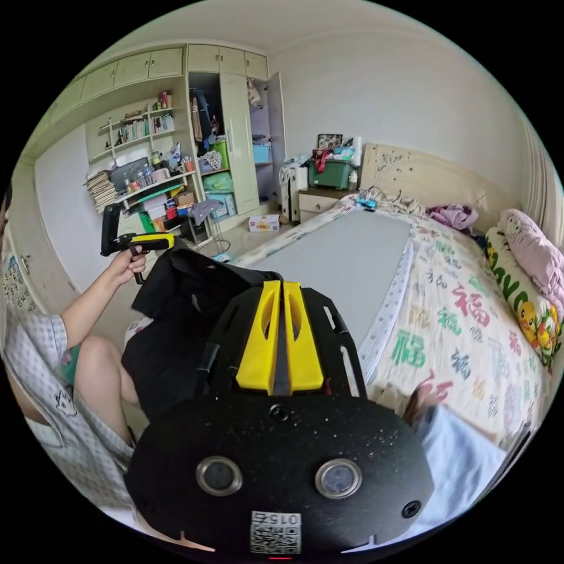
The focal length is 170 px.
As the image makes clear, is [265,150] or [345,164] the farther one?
[265,150]

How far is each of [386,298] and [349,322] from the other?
24.3cm

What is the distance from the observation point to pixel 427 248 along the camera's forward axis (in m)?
1.007

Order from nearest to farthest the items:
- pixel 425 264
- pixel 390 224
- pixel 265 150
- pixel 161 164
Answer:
1. pixel 425 264
2. pixel 390 224
3. pixel 161 164
4. pixel 265 150

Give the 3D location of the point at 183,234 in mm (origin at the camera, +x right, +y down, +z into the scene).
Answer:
(-2024, -1057, 2945)

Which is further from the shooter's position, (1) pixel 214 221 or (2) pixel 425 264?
(1) pixel 214 221

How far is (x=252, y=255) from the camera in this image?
102.9 cm

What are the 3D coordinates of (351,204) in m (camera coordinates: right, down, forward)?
(0.853, -1.024, 1.818)

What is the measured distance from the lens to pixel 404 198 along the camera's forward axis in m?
1.716

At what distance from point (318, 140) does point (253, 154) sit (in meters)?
1.300

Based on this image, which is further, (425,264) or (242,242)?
(242,242)

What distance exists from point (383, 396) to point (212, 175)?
346.1cm

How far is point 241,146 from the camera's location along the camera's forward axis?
2.410m

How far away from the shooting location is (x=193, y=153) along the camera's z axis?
196.6cm

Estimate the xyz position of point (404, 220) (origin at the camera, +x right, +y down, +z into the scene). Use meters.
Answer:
(1.365, -0.743, 1.472)

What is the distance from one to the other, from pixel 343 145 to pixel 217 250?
106.99 inches

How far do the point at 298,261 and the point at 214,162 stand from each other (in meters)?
2.788

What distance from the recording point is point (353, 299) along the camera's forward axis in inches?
26.04

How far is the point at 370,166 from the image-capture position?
2.030 metres

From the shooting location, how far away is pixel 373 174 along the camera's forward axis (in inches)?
80.85

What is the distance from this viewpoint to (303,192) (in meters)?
2.358

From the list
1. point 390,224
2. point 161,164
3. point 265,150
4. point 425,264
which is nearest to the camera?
point 425,264

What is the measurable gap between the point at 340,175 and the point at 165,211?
10.106 feet
